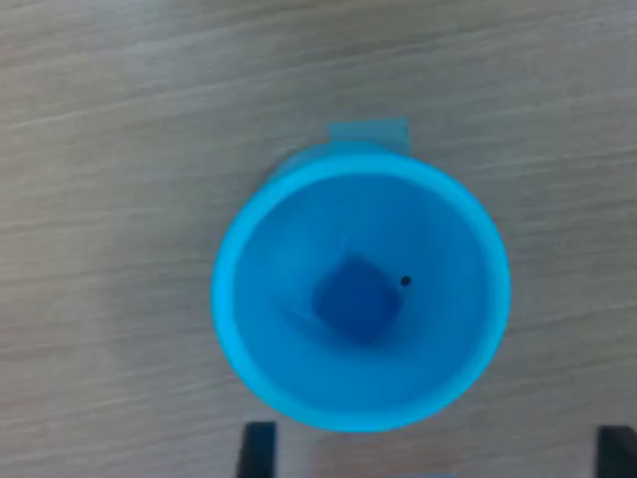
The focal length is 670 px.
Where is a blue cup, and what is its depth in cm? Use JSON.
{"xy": [360, 288], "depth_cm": 29.8}
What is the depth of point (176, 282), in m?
0.300
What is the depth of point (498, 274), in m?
0.221
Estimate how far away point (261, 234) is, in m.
0.285
